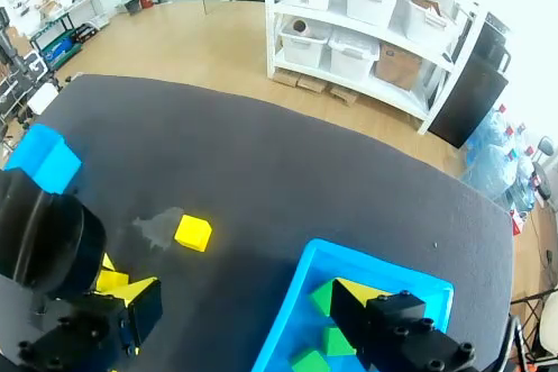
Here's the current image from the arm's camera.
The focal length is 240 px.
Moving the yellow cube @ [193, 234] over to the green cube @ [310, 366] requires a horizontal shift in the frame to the right.
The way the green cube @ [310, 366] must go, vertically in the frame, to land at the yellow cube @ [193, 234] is up.
